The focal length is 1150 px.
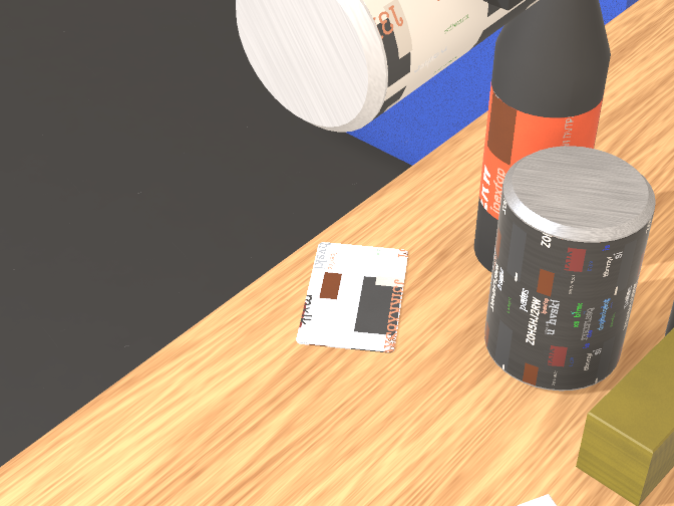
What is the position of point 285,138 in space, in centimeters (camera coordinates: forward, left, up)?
(210.5, 9.4, 21.0)

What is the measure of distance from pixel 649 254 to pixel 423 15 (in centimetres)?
36.4

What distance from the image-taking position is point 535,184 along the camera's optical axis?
0.56 meters

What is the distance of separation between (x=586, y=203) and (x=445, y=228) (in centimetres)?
16.7

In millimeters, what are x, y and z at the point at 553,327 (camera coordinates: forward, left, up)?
(568, -107, -37)

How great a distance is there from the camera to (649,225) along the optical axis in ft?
1.79

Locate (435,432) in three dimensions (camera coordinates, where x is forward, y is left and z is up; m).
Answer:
(0.580, -0.050, -0.090)

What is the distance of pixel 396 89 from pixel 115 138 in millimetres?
1787

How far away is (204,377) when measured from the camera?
0.61 meters

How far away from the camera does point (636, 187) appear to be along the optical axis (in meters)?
0.55

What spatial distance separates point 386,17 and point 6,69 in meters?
2.05

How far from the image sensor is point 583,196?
54.9 cm

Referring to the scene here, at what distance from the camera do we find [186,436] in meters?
0.58

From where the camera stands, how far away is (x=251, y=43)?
1.289ft

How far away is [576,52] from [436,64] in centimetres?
20.8

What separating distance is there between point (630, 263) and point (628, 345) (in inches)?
3.61

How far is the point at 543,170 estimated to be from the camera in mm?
565

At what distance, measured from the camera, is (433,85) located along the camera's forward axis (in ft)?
6.25
